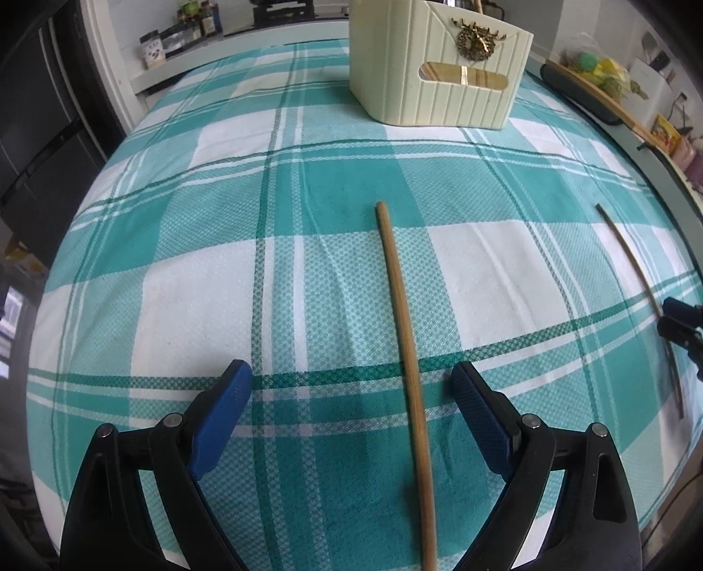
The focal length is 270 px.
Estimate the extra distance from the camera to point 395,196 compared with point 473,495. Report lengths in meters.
0.079 m
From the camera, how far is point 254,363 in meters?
0.115 m
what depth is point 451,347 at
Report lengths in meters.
0.118 m
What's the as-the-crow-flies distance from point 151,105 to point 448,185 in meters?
0.763 m
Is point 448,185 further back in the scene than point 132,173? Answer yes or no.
no
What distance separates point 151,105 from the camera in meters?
0.435 m
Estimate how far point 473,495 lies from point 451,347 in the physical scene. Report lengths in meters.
0.072 m
